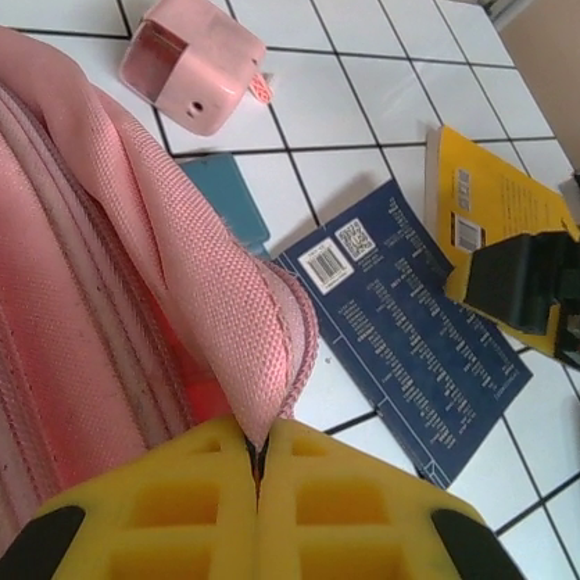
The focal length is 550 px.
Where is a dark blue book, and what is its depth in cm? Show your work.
Pixel: (433, 365)
Opposite edges: (332, 221), (485, 437)
Size in the image = √((485 - 332)² + (437 - 221)²) = 265 px
Physical size ≈ 18.3 cm
Distance = focal length × physical size / size in the image = 550 × 18.3 / 265 = 38.0 cm
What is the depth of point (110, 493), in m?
0.07
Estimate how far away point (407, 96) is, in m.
0.53
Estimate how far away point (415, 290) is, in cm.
40.0
